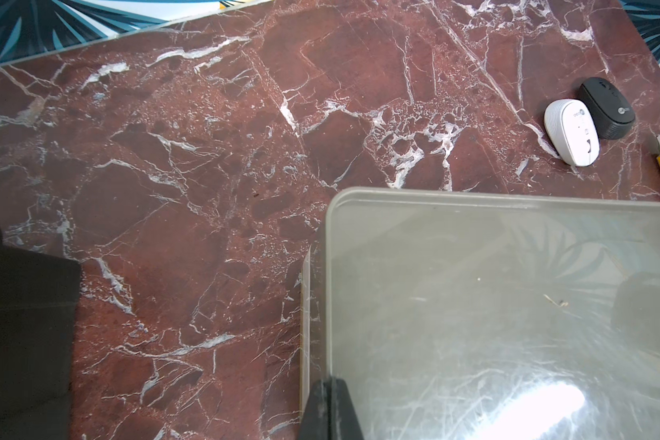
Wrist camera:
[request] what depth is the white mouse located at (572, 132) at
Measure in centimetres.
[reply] 37.9 cm
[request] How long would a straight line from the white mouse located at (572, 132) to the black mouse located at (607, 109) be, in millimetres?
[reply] 80 mm
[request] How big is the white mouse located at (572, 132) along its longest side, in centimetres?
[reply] 9.6 cm
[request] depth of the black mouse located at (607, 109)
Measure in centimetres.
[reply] 39.7 cm
